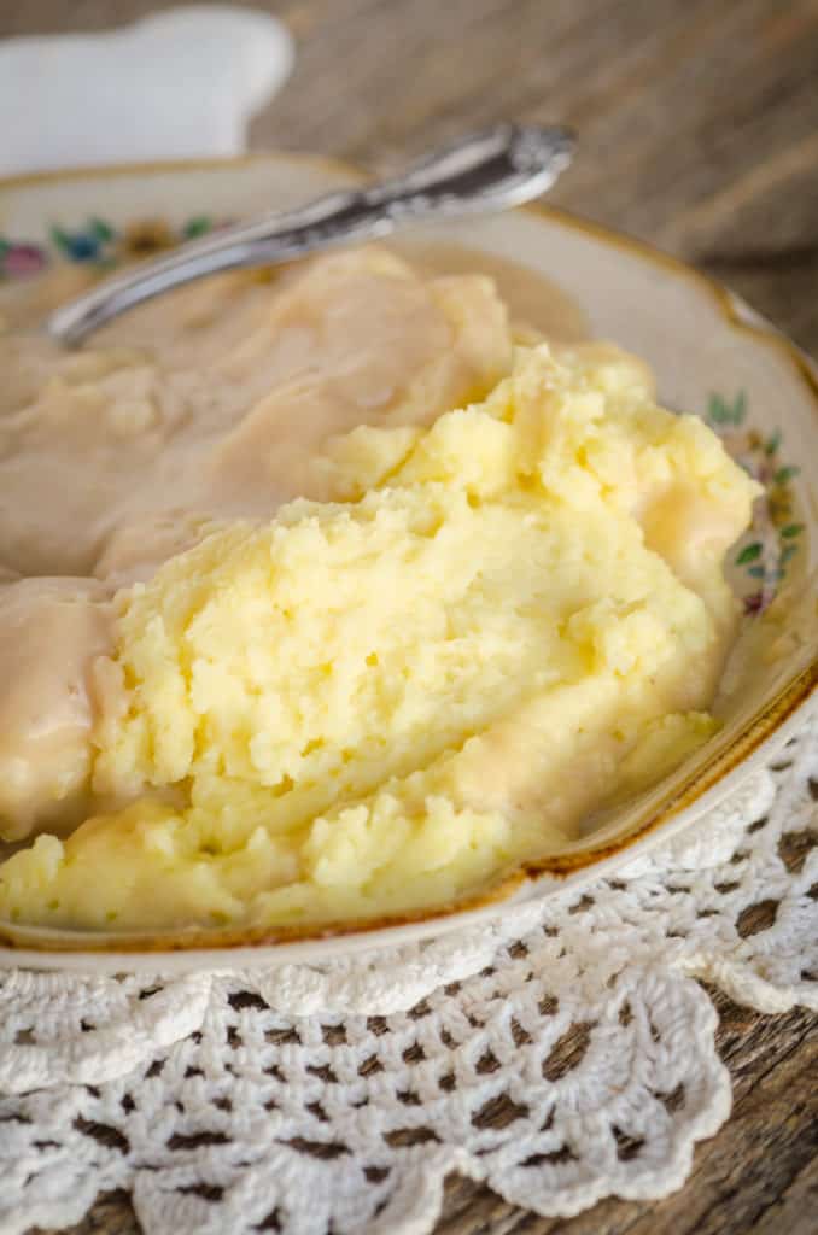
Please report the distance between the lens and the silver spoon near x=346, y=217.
The camera is 44.0 cm from the silver spoon near x=346, y=217.
